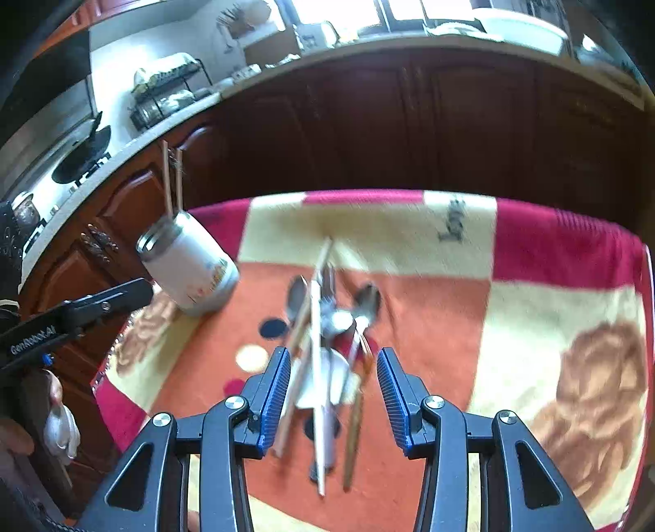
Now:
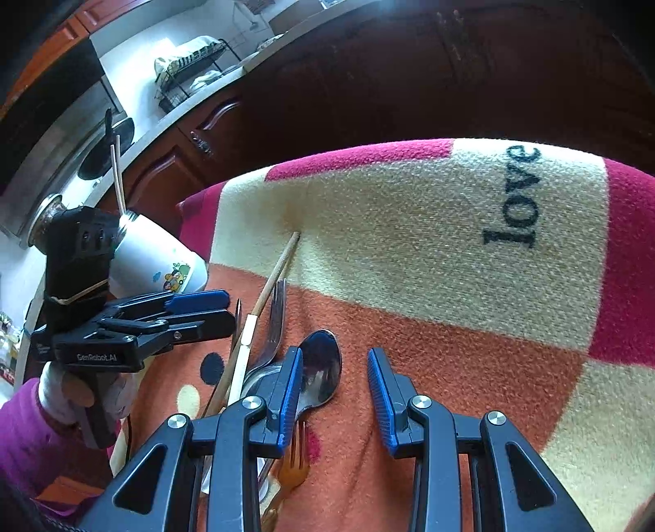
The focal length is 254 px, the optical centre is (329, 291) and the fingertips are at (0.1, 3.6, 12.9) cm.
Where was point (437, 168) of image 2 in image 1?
[416, 206]
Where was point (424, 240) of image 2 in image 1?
[412, 240]
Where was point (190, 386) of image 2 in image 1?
[250, 344]
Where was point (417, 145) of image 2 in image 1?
[405, 193]
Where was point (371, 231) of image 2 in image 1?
[382, 236]
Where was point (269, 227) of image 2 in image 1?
[308, 235]
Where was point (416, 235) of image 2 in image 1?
[407, 238]
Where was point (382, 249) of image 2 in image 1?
[391, 245]
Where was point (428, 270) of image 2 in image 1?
[417, 254]
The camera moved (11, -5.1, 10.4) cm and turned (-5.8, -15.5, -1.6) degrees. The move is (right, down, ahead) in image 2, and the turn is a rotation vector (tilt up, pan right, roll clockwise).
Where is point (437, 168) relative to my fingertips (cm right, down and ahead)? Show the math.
In image 1: (416, 206)
Lens distortion: significant, but it mostly cancels in the depth
Without the rotation = (416, 206) rotated by (5.8, 15.5, 1.6) degrees = (513, 165)
Parallax in x = 513 − 437 = 76 px
Pixels from centre = 513 − 329 = 184 px
Depth = (focal length × move right − pixels from centre × move ahead) ÷ parallax = (254 × 11 − 184 × 10.4) ÷ 76 = (2794 − 1913.6) ÷ 76 = 880.4 ÷ 76 = 11.6 cm
Right of the camera ≈ 5.8 cm
Down from the camera ≈ -6.6 cm
From the fingertips = (right, down, depth) − fingertips = (5.8, -6.6, 11.6) − (0.1, 3.6, 12.9) = (5.7, -10.2, -1.3) cm
Between the fingers? no
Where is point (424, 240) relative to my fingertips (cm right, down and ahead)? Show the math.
In image 1: (412, 240)
Lens distortion: small
Without the rotation = (412, 240) rotated by (5.8, 15.5, 1.6) degrees = (504, 207)
Parallax in x = 504 − 424 = 80 px
Pixels from centre = 504 − 329 = 175 px
Depth = (focal length × move right − pixels from centre × move ahead) ÷ parallax = (254 × 11 − 175 × 10.4) ÷ 80 = (2794 − 1820) ÷ 80 = 974 ÷ 80 = 12.2 cm
Right of the camera ≈ 4.8 cm
Down from the camera ≈ -2.6 cm
From the fingertips = (right, down, depth) − fingertips = (4.8, -2.6, 12.2) − (0.1, 3.6, 12.9) = (4.7, -6.2, -0.7) cm
Between the fingers? no
